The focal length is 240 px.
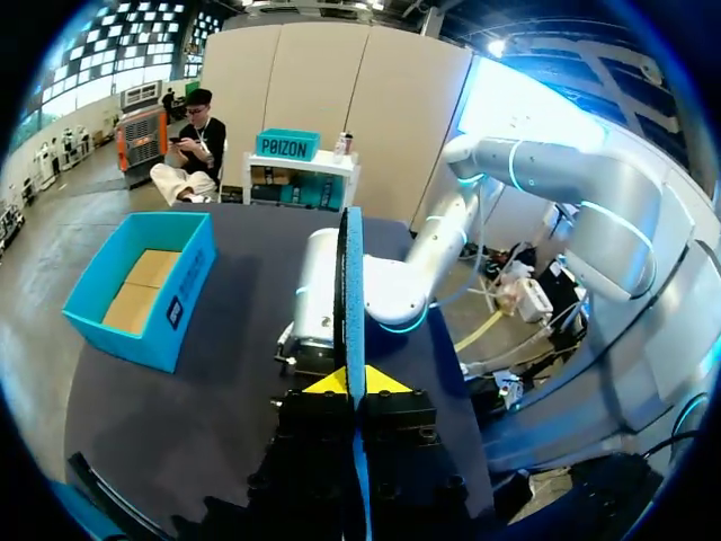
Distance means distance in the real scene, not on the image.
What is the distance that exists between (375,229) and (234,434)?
2.537 feet

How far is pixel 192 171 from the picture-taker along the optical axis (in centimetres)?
141.6

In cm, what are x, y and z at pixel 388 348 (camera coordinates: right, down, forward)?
(6.7, 16.4, 51.9)

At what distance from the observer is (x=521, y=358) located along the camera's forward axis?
1529mm

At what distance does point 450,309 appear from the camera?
69.54 inches

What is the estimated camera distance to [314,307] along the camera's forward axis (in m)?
0.343

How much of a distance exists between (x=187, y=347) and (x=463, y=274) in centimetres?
223.7

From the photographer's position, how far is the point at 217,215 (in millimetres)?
731

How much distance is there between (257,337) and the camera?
46.3 centimetres

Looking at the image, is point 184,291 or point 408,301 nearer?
point 408,301

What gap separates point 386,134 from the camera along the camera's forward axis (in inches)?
65.61

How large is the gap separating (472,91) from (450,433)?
1.886m

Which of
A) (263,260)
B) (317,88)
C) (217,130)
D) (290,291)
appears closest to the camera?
(290,291)

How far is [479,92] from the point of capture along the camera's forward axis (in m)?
1.122

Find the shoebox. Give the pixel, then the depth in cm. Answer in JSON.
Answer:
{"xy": [170, 306], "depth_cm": 35.0}

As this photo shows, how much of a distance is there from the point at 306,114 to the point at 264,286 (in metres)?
1.745

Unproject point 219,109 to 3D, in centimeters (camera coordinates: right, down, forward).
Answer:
(-129.9, -155.2, 152.8)

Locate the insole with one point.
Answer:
[352, 283]
